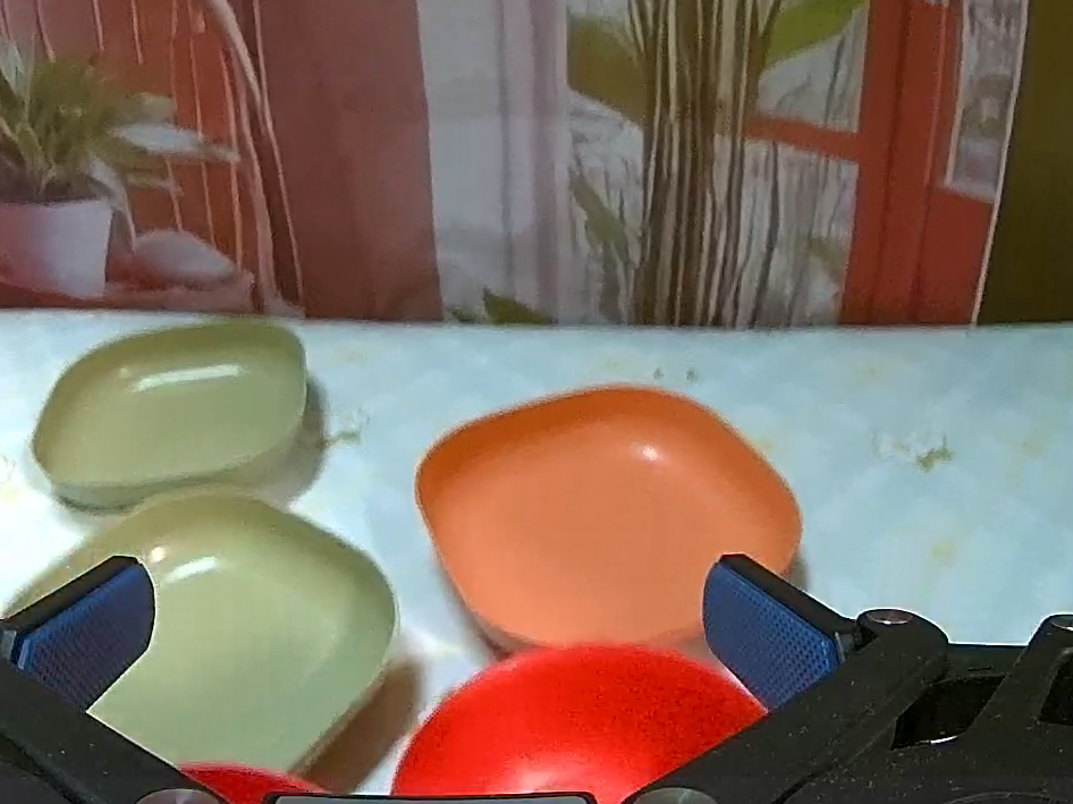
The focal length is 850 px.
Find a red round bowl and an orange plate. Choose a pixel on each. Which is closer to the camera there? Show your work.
Red round bowl: at (572, 719), depth ~ 24.9 cm
Orange plate: at (584, 514), depth ~ 36.5 cm
Depths: 24.9 < 36.5
Closer to the camera: red round bowl
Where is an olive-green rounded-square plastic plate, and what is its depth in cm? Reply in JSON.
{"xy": [200, 402], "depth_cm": 46.3}
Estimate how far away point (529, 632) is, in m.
0.312
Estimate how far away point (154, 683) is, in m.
0.298
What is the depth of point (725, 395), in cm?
44.1
